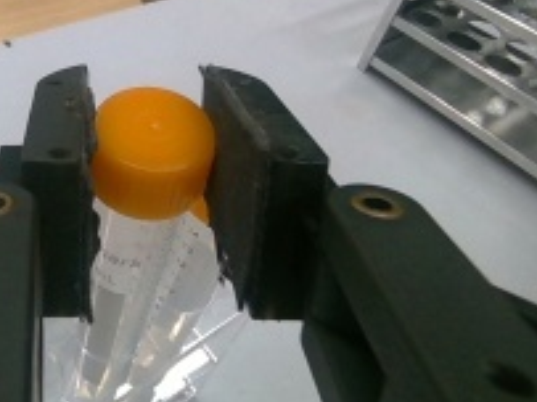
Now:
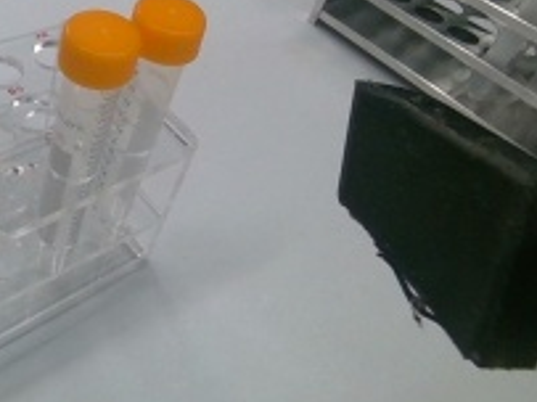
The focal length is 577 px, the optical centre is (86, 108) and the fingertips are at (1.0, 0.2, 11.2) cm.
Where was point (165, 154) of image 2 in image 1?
[222, 311]
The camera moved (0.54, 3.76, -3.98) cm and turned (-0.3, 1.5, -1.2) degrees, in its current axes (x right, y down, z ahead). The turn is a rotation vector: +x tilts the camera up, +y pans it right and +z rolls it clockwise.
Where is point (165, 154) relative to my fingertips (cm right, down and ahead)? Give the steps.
Match in image 1: (222, 311)
Lens distortion: small
Corrected for the turn = (222, 311) rotated by (0.3, -1.5, 1.2) degrees = (202, 309)
Shift in y = 309 - 154 = 155 px
Pixels from centre = 309 - 108 = 201 px
Depth = (focal length * move down - pixels from centre * move ahead) / shift = (577 * 3.76 - 201 * (-3.98)) / 155 = (2169.52 - (-799.98)) / 155 = 2969.5 / 155 = 19.2 cm
Right of the camera = (x - centre x) * depth / focal length = (165 - 86) * 19.2 / 577 = 2.6 cm
Down from the camera = (y - centre y) * depth / focal length = (154 - 108) * 19.2 / 577 = 1.5 cm
From the fingertips = (right, down, depth) - fingertips = (2.6, 1.5, 19.2) - (1.0, 0.2, 11.2) = (1.6, 1.3, 8.0) cm
Would closing now pinch that exact spot? no
